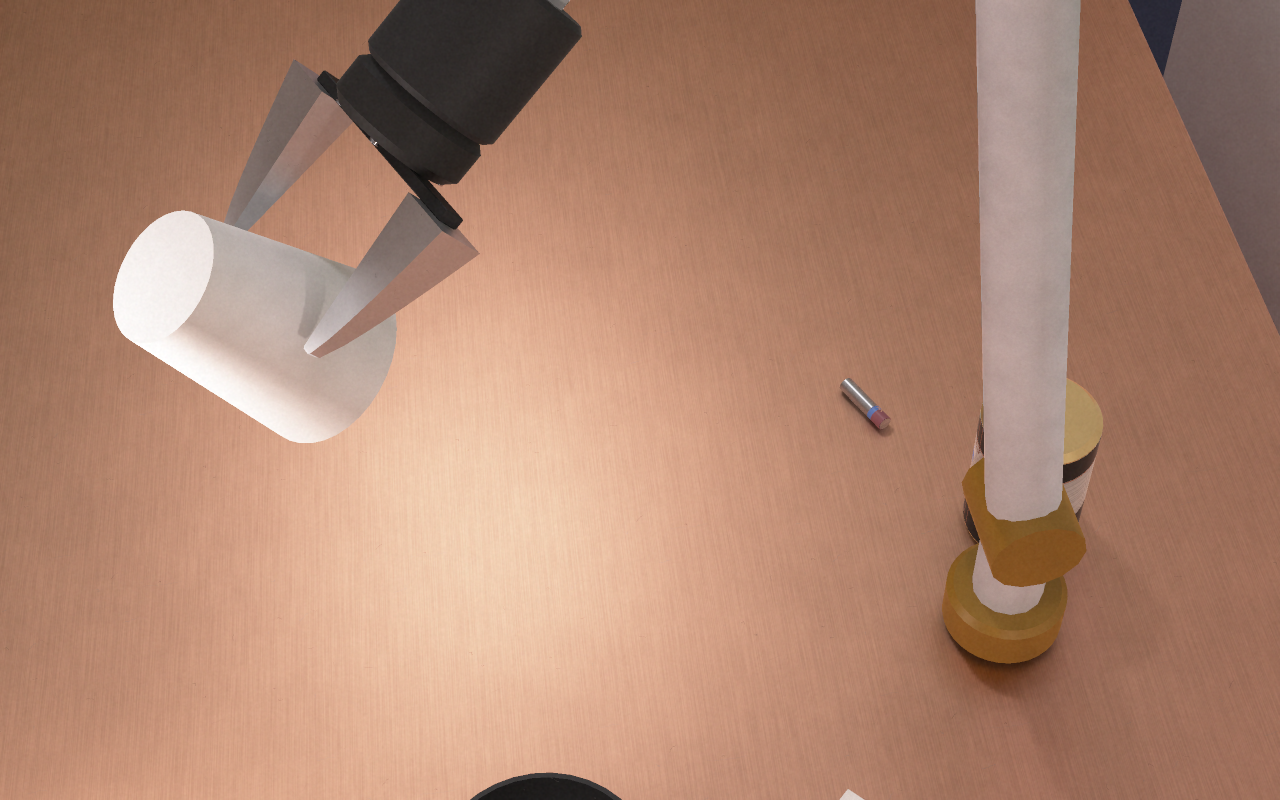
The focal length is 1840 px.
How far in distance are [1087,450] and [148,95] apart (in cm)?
82.7

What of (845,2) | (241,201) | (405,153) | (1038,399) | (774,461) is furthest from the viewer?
(845,2)

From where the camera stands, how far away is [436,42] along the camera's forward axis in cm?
77.7

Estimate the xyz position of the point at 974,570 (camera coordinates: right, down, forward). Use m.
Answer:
(0.205, 0.105, 1.128)

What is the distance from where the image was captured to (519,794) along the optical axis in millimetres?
1045

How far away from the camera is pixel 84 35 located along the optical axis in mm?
1554

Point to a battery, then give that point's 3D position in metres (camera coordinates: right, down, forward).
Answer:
(865, 403), at (0.155, 0.002, 1.261)

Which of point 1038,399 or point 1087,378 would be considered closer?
point 1038,399

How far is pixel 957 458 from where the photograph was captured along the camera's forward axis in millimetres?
1241

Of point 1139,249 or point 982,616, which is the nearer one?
point 982,616

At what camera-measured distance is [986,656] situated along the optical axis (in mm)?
1133

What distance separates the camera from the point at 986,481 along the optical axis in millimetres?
1045

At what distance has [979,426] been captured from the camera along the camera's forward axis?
1134 mm

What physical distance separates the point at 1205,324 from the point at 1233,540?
18.9 centimetres

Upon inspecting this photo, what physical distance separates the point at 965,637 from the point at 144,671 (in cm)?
51.2

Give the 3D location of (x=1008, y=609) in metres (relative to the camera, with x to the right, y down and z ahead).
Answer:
(0.224, 0.127, 1.116)

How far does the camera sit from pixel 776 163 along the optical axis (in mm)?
1430

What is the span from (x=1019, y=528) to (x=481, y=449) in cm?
39.0
